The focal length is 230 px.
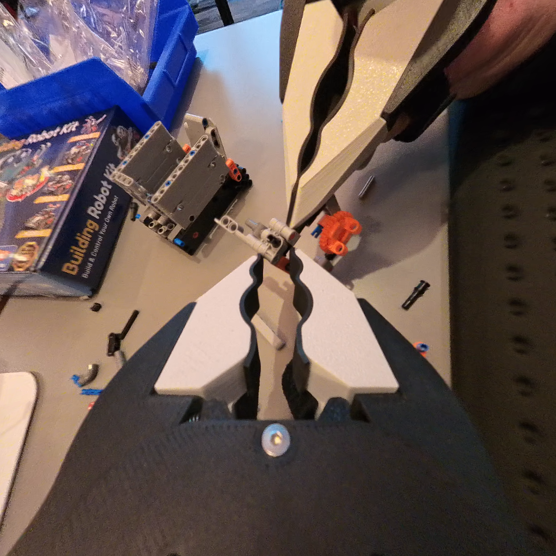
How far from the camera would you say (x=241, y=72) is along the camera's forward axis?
1.105 ft

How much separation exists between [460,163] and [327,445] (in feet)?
0.748

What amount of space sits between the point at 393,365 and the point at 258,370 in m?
0.132

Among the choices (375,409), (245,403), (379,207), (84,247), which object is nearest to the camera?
(375,409)

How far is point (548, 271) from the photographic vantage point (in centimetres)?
13.9

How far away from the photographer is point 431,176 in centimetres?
20.1

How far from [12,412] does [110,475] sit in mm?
326

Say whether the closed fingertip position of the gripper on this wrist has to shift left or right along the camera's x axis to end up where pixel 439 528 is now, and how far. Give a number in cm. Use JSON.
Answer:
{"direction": "right", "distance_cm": 2.7}

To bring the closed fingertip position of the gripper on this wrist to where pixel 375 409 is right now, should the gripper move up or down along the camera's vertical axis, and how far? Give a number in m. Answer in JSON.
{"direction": "down", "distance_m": 0.048}

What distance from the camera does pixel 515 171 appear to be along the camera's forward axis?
164mm

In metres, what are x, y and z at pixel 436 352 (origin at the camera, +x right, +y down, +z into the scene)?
(0.107, 0.050, 0.157)

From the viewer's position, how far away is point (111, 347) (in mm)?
226

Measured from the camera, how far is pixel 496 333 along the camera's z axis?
0.137m

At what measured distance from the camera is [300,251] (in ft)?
0.422

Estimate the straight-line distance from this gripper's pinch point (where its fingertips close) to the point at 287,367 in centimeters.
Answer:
8.8

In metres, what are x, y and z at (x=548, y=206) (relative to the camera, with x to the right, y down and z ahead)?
(0.174, -0.046, 0.150)

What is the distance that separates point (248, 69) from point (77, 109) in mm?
234

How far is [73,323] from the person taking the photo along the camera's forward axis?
10.33 inches

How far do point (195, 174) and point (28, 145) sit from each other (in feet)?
1.019

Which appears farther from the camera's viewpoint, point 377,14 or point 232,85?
point 232,85

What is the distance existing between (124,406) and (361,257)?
180 millimetres

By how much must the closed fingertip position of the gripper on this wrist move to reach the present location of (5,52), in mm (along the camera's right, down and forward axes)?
(-344, -268, 142)

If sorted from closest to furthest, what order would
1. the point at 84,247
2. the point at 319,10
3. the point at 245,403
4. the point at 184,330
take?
the point at 184,330
the point at 319,10
the point at 245,403
the point at 84,247

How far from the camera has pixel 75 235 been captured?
243mm

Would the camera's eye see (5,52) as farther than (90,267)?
Yes

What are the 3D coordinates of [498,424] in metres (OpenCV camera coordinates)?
(0.117, 0.077, 0.123)

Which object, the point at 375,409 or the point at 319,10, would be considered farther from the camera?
the point at 319,10
